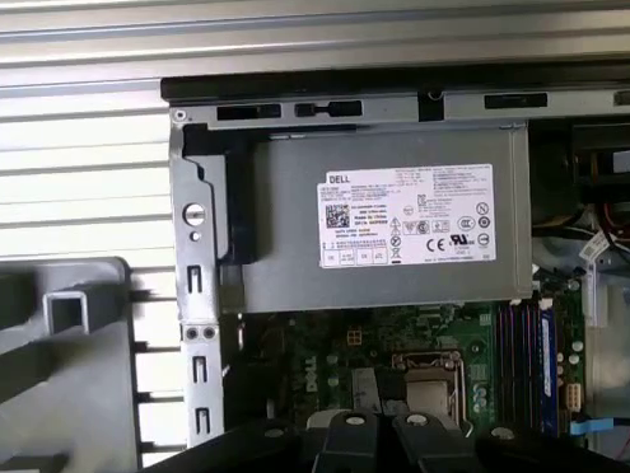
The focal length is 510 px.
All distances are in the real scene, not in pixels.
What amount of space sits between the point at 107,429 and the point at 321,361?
0.565 ft

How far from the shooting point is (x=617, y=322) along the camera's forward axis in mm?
374

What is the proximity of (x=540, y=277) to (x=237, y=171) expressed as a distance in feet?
0.828

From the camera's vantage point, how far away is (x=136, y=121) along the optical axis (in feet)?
1.244

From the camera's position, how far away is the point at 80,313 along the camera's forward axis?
37.0cm

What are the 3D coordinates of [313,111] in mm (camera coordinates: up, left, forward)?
(52, 0, 211)

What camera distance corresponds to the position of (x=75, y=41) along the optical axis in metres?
0.379

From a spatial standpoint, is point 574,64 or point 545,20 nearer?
point 574,64

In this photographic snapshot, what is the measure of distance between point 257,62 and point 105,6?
0.392ft

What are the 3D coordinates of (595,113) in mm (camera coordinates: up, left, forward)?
(52, -118, 207)

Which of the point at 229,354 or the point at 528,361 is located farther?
the point at 528,361

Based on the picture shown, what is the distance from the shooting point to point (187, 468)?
0.096 metres

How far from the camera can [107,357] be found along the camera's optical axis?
0.383 metres

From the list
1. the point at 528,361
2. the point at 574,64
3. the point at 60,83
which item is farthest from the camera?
the point at 60,83

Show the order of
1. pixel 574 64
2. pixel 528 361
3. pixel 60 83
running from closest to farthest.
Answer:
1. pixel 574 64
2. pixel 528 361
3. pixel 60 83

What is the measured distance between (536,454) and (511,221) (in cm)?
13.5

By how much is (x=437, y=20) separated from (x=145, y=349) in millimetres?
326

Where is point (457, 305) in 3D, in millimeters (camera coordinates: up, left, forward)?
(-51, -104, 362)

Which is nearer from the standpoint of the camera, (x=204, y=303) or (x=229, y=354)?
(x=204, y=303)

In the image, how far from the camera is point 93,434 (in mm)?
384

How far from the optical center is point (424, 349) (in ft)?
1.197

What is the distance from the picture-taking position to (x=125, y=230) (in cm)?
38.3

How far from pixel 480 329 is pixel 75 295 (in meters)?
0.285
